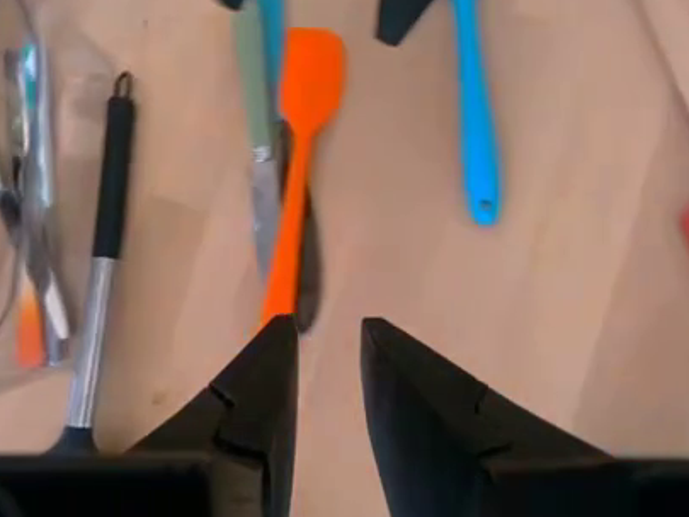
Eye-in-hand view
Looking at this photo, what's the depth of the spot at pixel (553,245) in mm? Answer in JSON.
Answer: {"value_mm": 320}
i need the depth for the spot at pixel (152,75)
Answer in mm. Answer in JSON.
Answer: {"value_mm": 366}
For this image, determine the depth of the spot at pixel (165,157). Answer in mm. Answer in JSON.
Answer: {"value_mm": 359}
